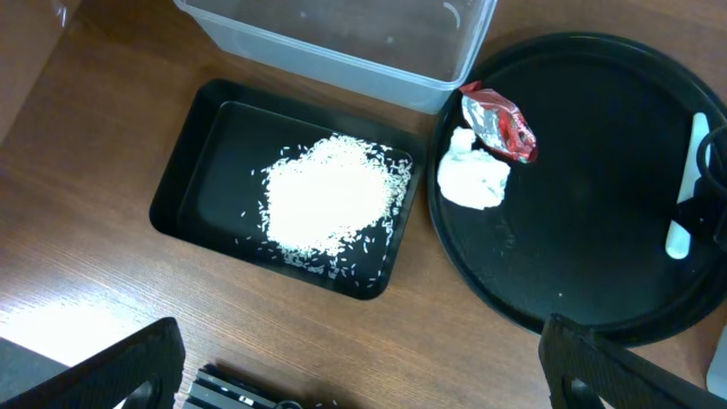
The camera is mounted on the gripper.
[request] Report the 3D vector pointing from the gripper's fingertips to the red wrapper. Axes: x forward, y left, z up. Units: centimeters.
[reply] (31.2, -14.4, 13.3)
